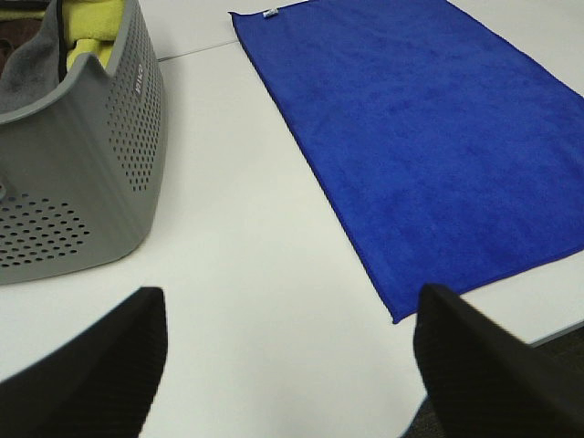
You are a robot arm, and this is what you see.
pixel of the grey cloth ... (32,64)
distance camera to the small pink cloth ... Not found.
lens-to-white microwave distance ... Not found.
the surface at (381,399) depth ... 34.6 centimeters.
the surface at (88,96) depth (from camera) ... 33.4 centimeters.
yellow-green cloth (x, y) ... (91,26)
